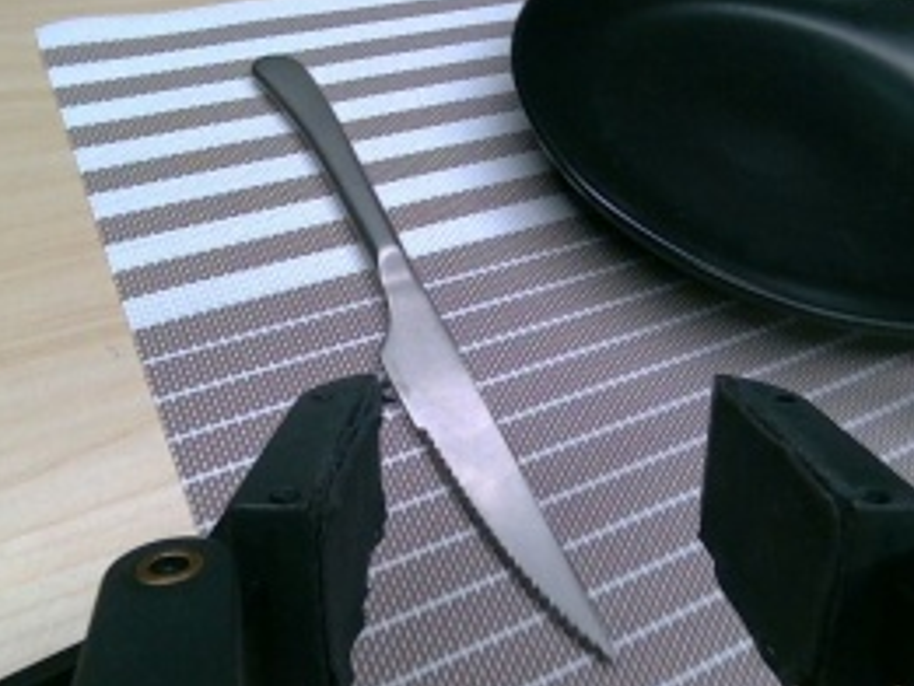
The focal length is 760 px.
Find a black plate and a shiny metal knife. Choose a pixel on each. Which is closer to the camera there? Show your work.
Black plate: at (796, 127), depth ≈ 28.4 cm
Shiny metal knife: at (428, 376), depth ≈ 20.6 cm
Depths: 20.6 < 28.4
Answer: shiny metal knife
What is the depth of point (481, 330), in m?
0.22
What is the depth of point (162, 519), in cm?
17.8
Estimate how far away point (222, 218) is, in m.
0.23
